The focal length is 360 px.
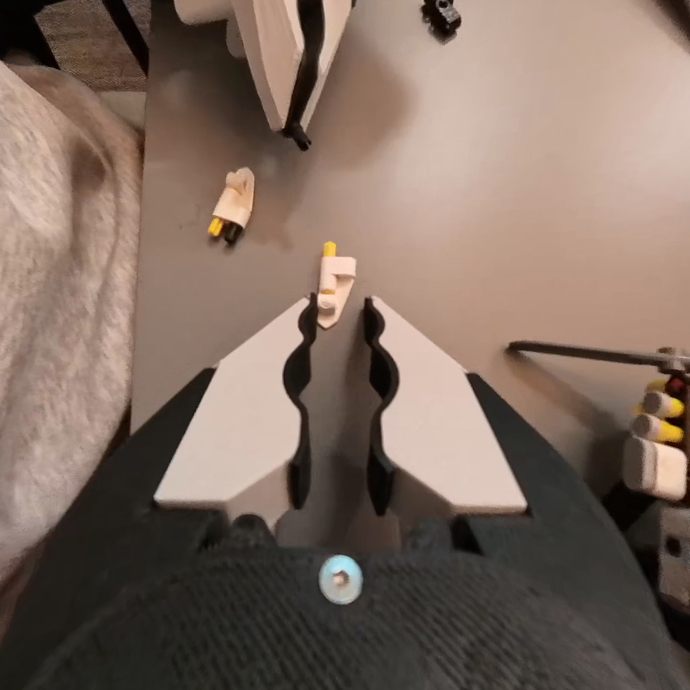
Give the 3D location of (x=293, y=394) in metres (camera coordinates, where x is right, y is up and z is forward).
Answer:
(-0.015, -0.014, 0.104)

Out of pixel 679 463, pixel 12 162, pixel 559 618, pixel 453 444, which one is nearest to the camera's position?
pixel 559 618

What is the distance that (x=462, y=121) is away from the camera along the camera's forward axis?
17.3 cm

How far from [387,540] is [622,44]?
26.6 centimetres

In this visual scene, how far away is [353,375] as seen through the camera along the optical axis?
0.497 ft

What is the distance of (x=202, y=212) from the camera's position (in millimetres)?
162

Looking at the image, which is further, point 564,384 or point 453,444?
point 564,384

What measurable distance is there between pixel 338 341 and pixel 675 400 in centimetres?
11.5

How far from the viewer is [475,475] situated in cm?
6.9

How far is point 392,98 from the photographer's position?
174mm

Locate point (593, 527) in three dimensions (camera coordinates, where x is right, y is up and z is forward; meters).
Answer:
(0.041, -0.030, 0.062)

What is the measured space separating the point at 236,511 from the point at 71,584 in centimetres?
2.4

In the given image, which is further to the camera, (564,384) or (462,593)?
(564,384)

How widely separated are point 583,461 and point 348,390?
3.88 inches

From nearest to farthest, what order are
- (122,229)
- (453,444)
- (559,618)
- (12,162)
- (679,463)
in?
(559,618) < (453,444) < (679,463) < (12,162) < (122,229)

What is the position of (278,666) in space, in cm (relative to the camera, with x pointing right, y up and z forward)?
(-0.8, -3.8, 4.4)

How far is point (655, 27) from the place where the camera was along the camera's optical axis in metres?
0.184

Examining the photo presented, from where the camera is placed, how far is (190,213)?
16.2 centimetres

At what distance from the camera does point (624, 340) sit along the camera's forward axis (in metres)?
0.156

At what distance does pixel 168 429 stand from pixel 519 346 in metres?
0.132

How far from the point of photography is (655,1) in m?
0.186
